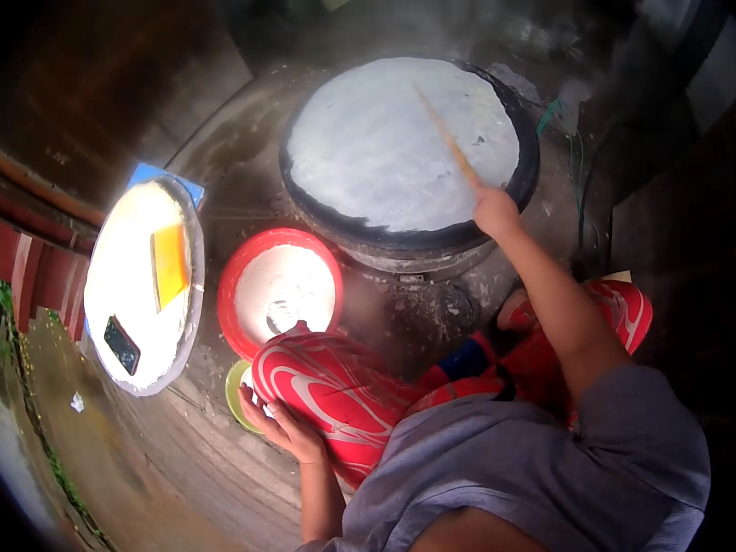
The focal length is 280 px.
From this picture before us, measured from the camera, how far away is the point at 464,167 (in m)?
0.495

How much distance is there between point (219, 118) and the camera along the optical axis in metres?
1.050

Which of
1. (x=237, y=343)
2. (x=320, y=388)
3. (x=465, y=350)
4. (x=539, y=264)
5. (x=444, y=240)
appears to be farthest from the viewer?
(x=237, y=343)

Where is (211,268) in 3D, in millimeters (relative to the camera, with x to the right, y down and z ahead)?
(-540, -20, 874)

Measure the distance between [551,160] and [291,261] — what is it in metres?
0.978

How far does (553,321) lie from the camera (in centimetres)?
30.9

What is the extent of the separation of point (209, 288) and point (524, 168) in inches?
38.33

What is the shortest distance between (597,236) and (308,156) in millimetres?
963

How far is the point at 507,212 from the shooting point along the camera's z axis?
0.378 metres

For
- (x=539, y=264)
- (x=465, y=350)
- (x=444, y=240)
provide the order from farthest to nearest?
(x=465, y=350) > (x=444, y=240) > (x=539, y=264)

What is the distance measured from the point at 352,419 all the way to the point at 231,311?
1.722ft

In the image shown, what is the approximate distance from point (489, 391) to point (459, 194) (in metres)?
0.351

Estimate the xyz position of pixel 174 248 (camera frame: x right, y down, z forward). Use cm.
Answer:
(-43.3, -5.5, 52.3)

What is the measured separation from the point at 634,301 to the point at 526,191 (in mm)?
310

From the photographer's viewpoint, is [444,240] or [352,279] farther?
[352,279]

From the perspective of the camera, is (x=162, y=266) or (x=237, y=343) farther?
(x=237, y=343)

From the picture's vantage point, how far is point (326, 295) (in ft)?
2.416

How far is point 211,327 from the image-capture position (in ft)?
2.731

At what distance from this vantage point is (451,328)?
74.5cm

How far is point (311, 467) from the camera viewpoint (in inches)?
13.04

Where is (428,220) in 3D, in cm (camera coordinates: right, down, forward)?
(10.8, -9.8, 48.9)

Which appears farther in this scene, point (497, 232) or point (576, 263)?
point (576, 263)

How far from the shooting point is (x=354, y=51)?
3.431ft
